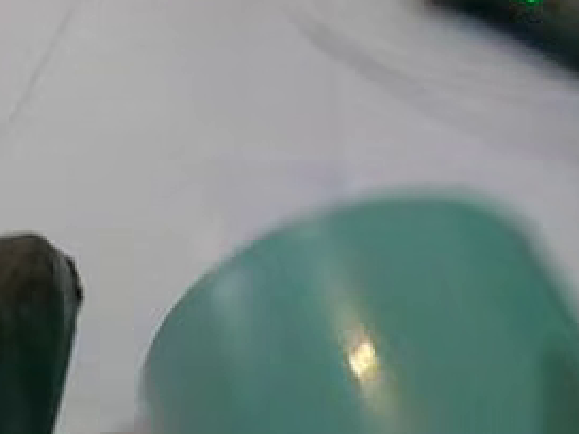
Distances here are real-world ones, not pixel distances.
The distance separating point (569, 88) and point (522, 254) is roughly 0.287 m.
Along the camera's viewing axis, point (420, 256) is 0.128 m out.
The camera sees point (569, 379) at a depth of 0.116 m.
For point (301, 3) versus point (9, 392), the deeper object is point (301, 3).
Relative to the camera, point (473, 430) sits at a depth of 0.106 m.
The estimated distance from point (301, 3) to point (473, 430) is 0.320 m.
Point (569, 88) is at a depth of 0.404 m.
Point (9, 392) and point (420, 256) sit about 0.070 m from each other.
